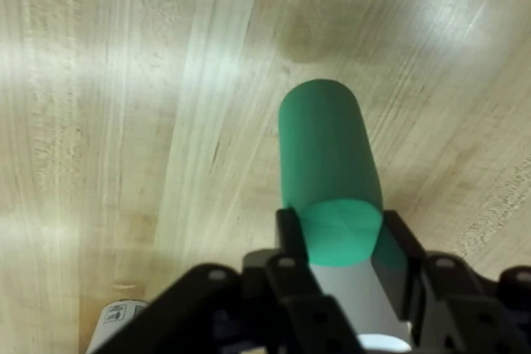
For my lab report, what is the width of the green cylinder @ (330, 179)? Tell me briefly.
Around 3.6 cm across.
